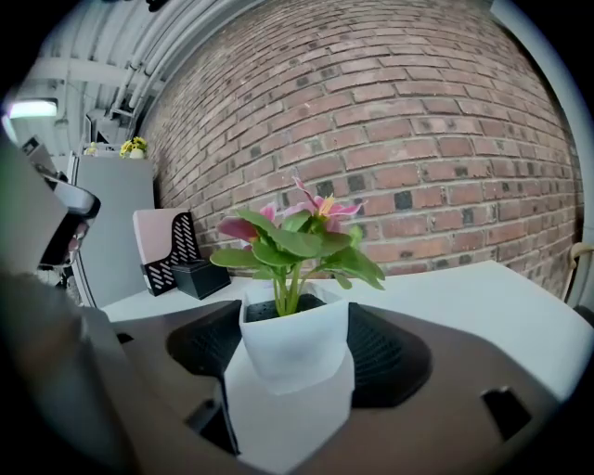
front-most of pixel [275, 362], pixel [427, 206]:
pixel [275, 362]
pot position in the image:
[292, 349]
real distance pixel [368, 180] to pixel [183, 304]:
24.0 in
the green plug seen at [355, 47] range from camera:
not visible
